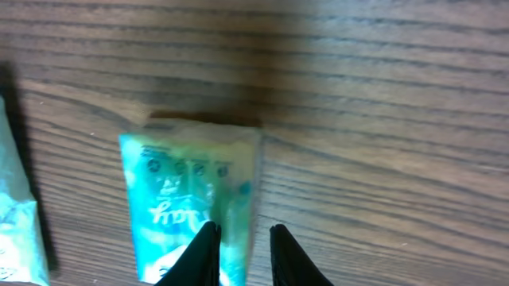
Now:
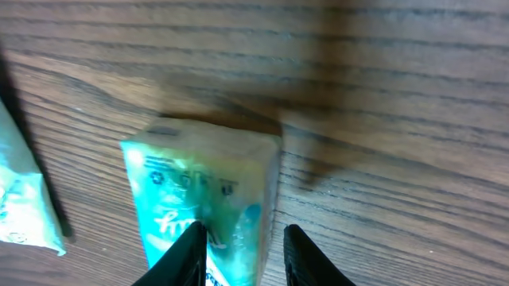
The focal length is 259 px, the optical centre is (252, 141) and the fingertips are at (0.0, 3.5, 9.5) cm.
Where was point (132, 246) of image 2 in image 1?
[129, 273]
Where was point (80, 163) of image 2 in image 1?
[83, 187]
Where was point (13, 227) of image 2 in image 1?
[1, 261]
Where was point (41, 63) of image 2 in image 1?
[60, 91]
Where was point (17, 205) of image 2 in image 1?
[8, 236]
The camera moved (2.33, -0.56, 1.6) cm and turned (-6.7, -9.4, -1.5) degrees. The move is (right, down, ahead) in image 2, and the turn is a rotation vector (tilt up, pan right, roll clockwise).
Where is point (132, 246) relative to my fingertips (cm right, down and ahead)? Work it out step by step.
In image 1: (129, 273)
Lens distortion: small
Without the rotation = (129, 273) rotated by (6.7, 9.4, 1.5) degrees = (180, 228)
Shift in x = 180 − 132 = 48 px
Pixels from centre = 180 − 252 = -72 px
Depth = (focal length × move right − pixels from centre × move ahead) / shift = (259 × 2.33 − (-72) × 1.6) / 48 = (603.47 − (-115.2)) / 48 = 718.67 / 48 = 15.0 cm
Right of the camera = (x − centre x) × depth / focal length = (132 − 252) × 15.0 / 259 = -6.9 cm
Down from the camera = (y − centre y) × depth / focal length = (246 − 141) × 15.0 / 259 = 6.1 cm
Offset = (right, down, depth) − fingertips = (-6.9, 6.1, 15.0) − (0.0, 3.5, 9.5) = (-6.9, 2.6, 5.5) cm
Between the fingers? no
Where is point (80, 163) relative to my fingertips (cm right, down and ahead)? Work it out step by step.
In image 1: (83, 187)
Lens distortion: small
Without the rotation = (83, 187) rotated by (6.7, 9.4, 1.5) degrees = (139, 150)
Shift in x = 139 − 80 = 59 px
Pixels from centre = 139 − 252 = -113 px
Depth = (focal length × move right − pixels from centre × move ahead) / shift = (259 × 2.33 − (-113) × 1.6) / 59 = (603.47 − (-180.8)) / 59 = 784.27 / 59 = 13.3 cm
Right of the camera = (x − centre x) × depth / focal length = (80 − 252) × 13.3 / 259 = -8.8 cm
Down from the camera = (y − centre y) × depth / focal length = (163 − 141) × 13.3 / 259 = 1.1 cm
Offset = (right, down, depth) − fingertips = (-8.8, 1.1, 13.3) − (0.0, 3.5, 9.5) = (-8.8, -2.4, 3.8) cm
Between the fingers? no
